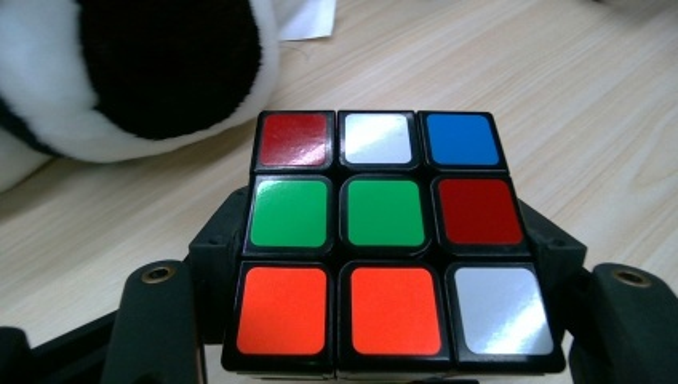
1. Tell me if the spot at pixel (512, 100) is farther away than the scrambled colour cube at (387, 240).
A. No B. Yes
B
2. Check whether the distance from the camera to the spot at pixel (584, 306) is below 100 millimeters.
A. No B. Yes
B
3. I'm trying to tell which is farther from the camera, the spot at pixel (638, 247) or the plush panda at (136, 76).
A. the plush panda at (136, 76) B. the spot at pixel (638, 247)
B
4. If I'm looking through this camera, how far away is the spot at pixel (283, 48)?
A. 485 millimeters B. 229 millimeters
B
